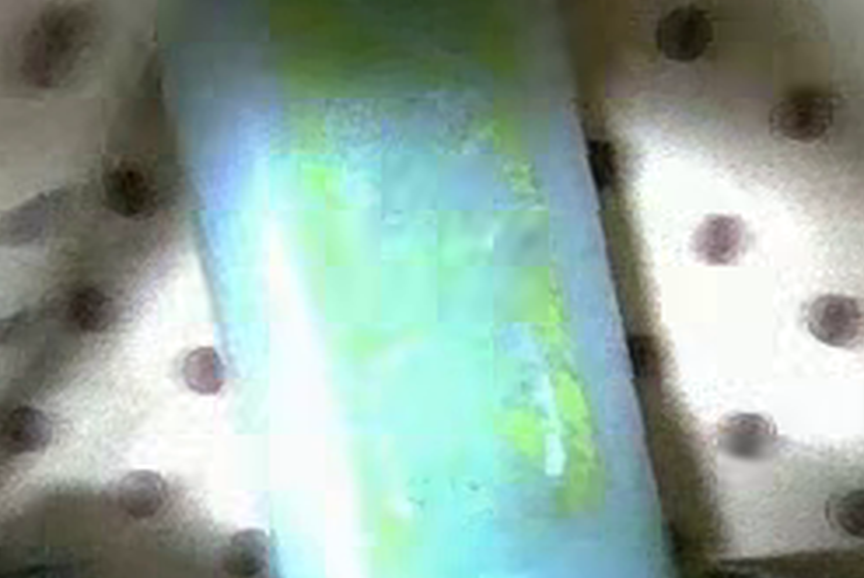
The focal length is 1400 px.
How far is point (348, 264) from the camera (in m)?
0.085
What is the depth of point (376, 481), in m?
0.090
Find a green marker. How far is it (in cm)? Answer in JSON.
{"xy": [428, 422], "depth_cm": 8.9}
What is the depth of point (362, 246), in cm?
8.5
